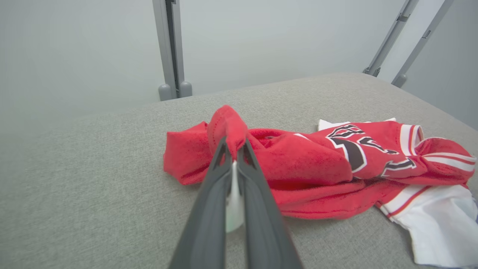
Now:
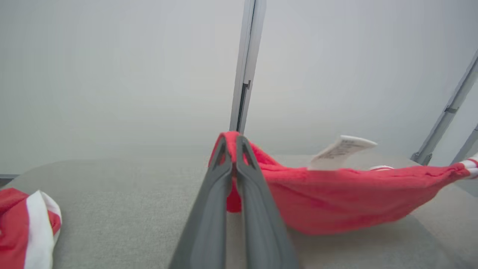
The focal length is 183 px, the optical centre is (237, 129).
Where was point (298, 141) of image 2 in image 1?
[251, 70]
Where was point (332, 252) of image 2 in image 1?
hidden
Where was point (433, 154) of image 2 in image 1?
[381, 67]
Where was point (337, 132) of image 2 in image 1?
[293, 53]
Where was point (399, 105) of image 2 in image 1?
[356, 14]
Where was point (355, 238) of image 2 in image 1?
hidden
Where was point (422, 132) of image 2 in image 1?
[374, 46]
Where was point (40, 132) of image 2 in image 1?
out of view
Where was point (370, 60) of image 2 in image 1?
out of view
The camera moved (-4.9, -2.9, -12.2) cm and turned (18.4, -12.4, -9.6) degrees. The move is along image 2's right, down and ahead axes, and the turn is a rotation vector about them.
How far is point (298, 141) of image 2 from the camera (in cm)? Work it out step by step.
Match in image 1: (251, 70)
Lens distortion: small
Corrected for the turn = (251, 70) rotated by (-18.4, 12.4, 9.6) degrees = (296, 136)
Shift in y = 136 − 141 = -5 px, too small to triangulate
Depth ≈ 83.6 cm
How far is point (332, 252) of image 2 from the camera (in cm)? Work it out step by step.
Match in image 1: hidden, so can't triangulate
Depth ≈ 25.7 cm
